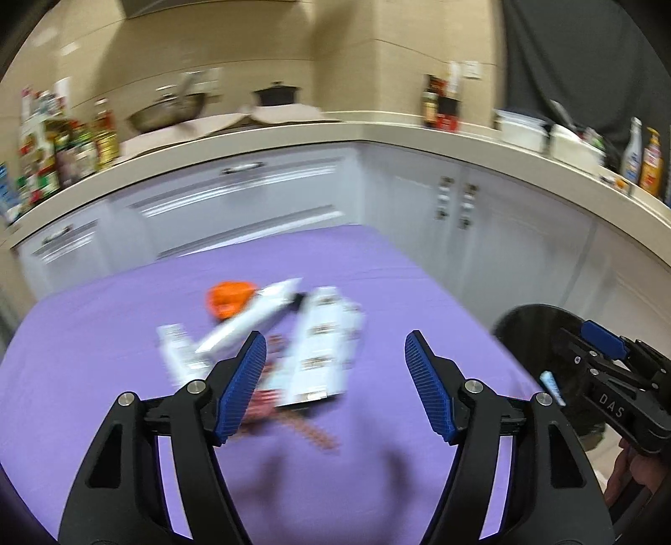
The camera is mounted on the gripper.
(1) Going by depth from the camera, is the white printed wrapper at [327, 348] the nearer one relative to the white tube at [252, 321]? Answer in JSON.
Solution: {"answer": true}
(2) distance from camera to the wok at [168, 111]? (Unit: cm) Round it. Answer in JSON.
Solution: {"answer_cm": 57}
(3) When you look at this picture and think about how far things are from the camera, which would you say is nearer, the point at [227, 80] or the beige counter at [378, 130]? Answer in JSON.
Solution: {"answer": "beige counter at [378, 130]"}
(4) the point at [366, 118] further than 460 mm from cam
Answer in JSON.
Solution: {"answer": true}
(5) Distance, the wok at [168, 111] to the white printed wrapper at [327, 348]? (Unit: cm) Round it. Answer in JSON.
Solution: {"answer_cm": 85}
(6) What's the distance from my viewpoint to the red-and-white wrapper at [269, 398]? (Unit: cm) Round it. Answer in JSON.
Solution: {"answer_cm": 16}
